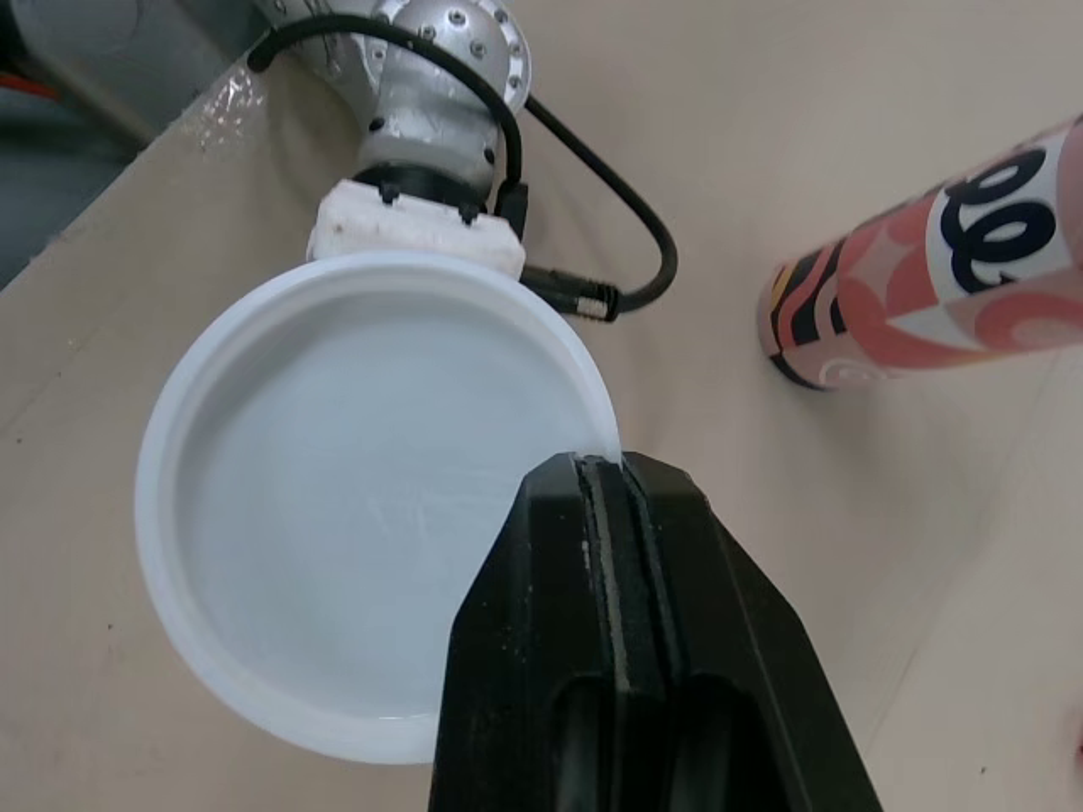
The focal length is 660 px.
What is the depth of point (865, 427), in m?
0.30
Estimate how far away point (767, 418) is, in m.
0.29
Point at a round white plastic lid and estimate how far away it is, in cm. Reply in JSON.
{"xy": [344, 438], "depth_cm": 10.1}
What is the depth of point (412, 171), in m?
0.20
